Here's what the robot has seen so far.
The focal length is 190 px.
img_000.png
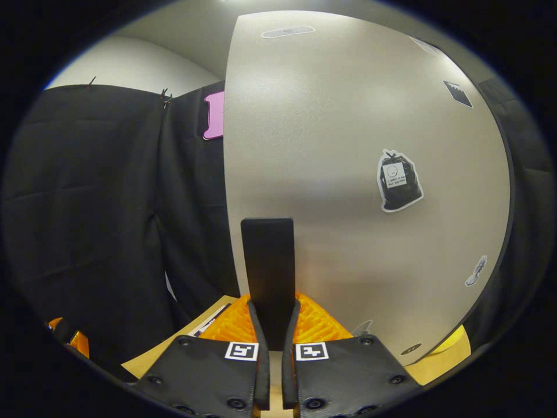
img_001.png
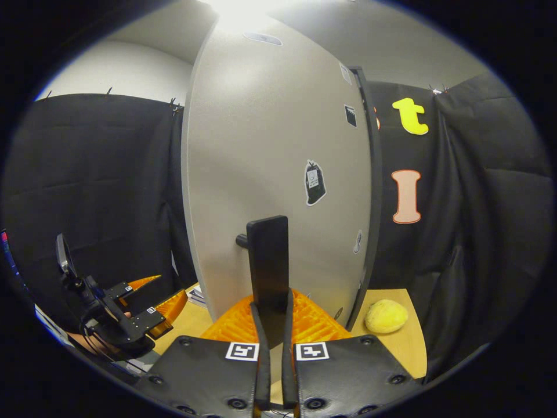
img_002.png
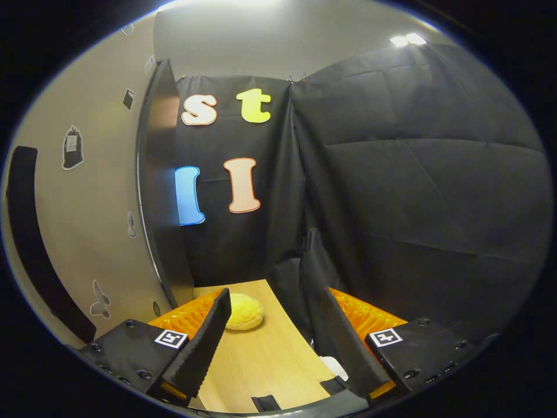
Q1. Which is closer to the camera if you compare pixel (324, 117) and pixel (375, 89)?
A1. Pixel (375, 89).

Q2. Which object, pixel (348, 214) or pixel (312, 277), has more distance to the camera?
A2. Pixel (312, 277).

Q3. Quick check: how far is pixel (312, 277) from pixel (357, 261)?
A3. About 28.7 cm.

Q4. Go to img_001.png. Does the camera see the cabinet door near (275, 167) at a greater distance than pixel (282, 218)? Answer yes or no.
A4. Yes.

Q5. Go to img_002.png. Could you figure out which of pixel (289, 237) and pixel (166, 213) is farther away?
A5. Pixel (289, 237).

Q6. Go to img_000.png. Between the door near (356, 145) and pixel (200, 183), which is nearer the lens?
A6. The door near (356, 145).

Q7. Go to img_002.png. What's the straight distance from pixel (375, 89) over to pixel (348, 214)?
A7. About 63.2 cm.

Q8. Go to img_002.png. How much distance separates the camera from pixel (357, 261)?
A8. About 70.0 cm.

